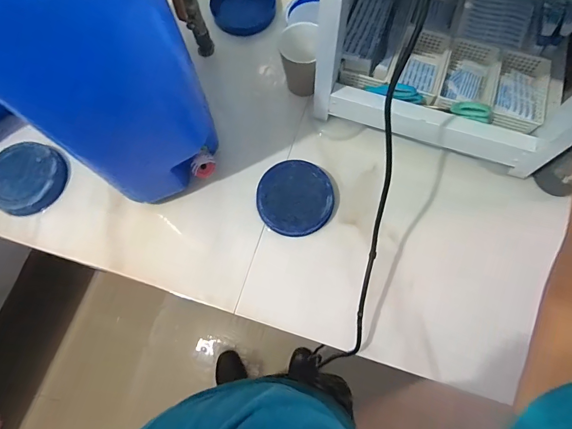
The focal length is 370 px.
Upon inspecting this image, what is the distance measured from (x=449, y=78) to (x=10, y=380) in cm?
161.8

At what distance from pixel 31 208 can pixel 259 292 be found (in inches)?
15.63

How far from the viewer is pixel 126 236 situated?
60.7cm

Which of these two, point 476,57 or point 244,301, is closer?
point 476,57

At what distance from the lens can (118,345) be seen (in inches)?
60.50

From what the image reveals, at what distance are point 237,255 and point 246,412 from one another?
297 mm

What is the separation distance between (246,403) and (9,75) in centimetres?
39.8

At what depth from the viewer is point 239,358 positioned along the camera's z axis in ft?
4.487

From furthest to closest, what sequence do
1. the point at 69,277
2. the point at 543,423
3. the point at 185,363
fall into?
the point at 185,363 > the point at 69,277 > the point at 543,423

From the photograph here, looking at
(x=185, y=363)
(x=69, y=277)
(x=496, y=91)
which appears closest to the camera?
(x=496, y=91)

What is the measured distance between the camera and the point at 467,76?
22.34 inches

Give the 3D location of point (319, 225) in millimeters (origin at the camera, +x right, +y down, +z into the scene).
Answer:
(53, 16, 567)

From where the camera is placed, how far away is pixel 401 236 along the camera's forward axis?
57.0 cm

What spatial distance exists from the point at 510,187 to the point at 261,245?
0.409m

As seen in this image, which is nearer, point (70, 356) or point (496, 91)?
point (496, 91)

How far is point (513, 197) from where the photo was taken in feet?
1.668

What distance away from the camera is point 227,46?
687 millimetres

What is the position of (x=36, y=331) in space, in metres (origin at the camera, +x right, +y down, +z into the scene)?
(-0.896, 0.420, 1.364)

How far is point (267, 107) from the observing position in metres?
0.701

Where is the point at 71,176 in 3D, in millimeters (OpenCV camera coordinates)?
(-360, -65, 625)

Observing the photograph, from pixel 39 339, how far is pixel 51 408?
0.258 metres

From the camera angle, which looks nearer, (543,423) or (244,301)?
(543,423)

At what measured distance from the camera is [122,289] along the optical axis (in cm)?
153.9
